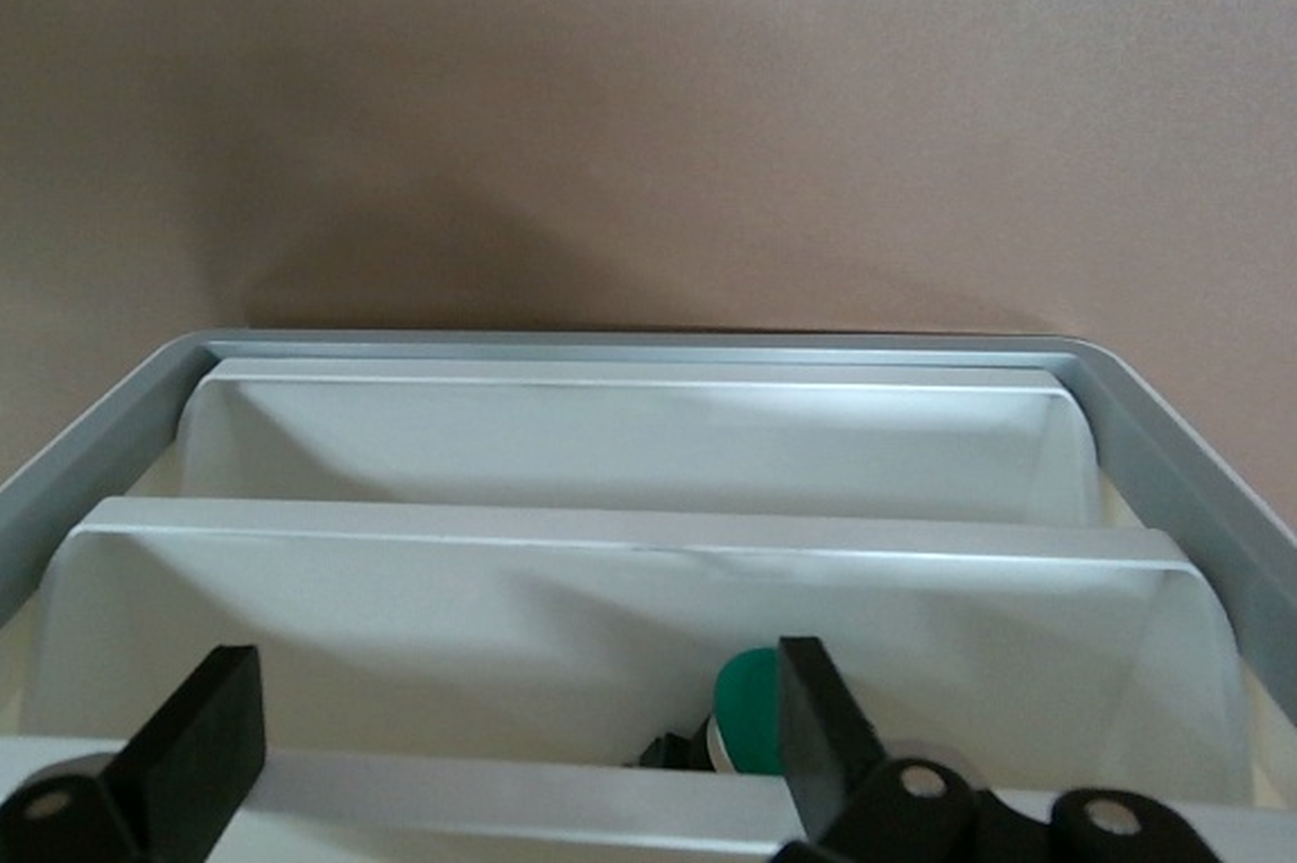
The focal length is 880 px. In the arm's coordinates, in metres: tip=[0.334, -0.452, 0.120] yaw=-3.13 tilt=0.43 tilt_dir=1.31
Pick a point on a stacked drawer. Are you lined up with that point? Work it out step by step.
Stacked drawer: pixel (620, 559)
Going straight down, the gripper lands at: (549, 551)
Gap right in the picture ≈ 0.015 m
Gap up in the picture ≈ -0.001 m
Picture right, in the arm's axes = (cos(yaw), sin(yaw)) = (cos(-3.13), sin(-3.13)) = (-1.000, -0.012)
Picture up, in the arm's axes = (-sin(yaw), cos(yaw)) = (0.012, -1.000)
Move = gap right × picture right + gap up × picture up = 0.015 × (-1.000, -0.012) + (-0.001) × (0.012, -1.000) = (-0.015, 0.001) m
Target = tip + move = (0.334, -0.452) + (-0.015, 0.001) = (0.319, -0.451) m
Length of the move = √((-0.015)² + 0.001²) = 0.015 m
Lined up (within 0.02 m)? 0.015 < 0.02, so yes
